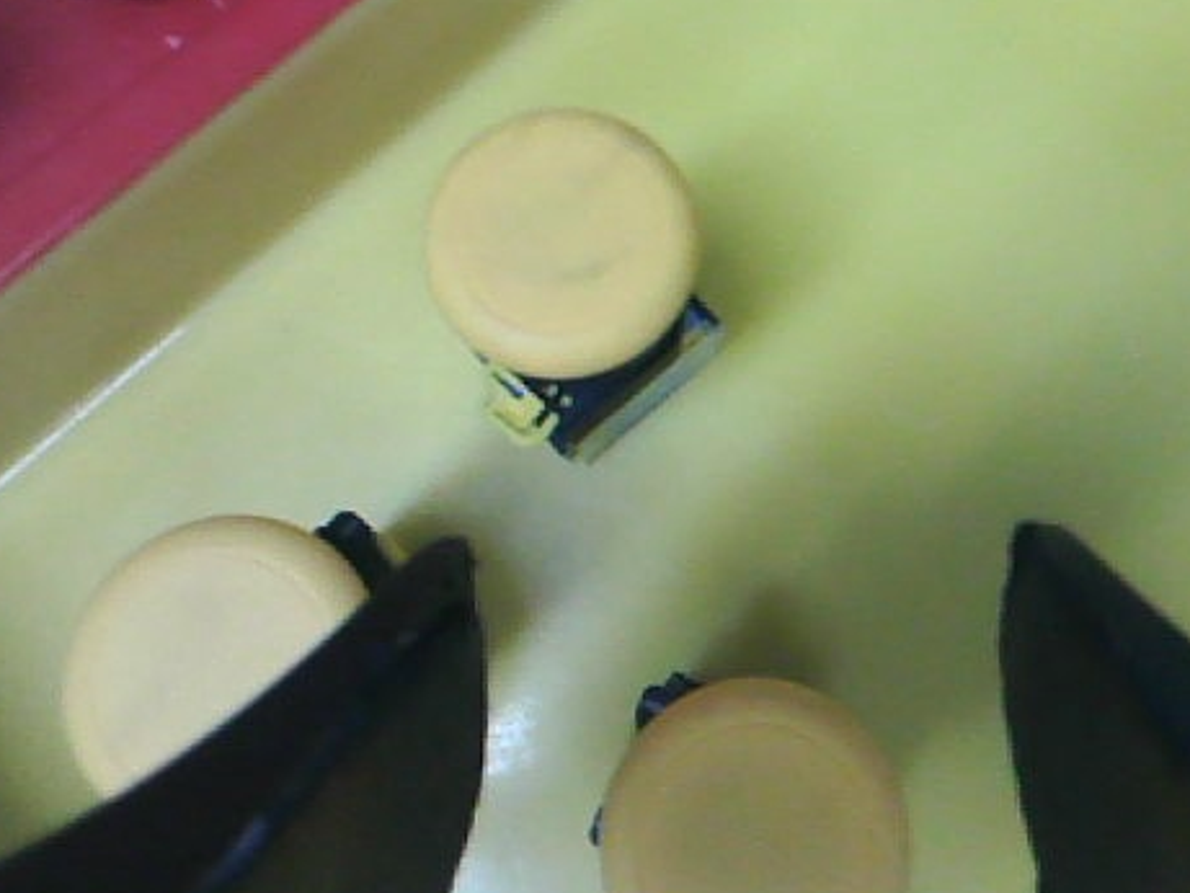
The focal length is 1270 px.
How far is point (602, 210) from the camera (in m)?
0.17
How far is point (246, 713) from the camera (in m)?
0.08
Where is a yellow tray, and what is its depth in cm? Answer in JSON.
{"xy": [1119, 130], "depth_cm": 26.3}
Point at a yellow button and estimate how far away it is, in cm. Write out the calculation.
Location: (757, 816)
Endpoints: (605, 805), (902, 805)
Span in pixels = 902 - 605 = 297 px
Real span ≈ 3.6 cm
Depth = focal length · real span / span in pixels = 1270 · 3.6 / 297 = 15.4 cm
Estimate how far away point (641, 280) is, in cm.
17.4
